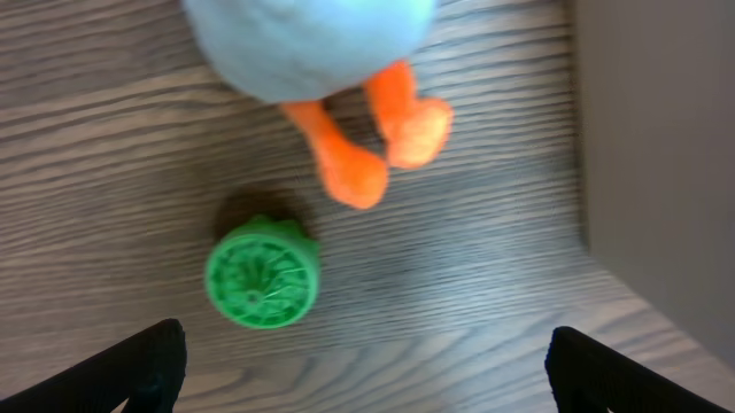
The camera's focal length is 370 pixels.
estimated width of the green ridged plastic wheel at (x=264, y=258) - 5.0 cm
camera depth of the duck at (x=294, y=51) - 9.9 cm
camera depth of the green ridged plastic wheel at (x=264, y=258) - 16.4 cm
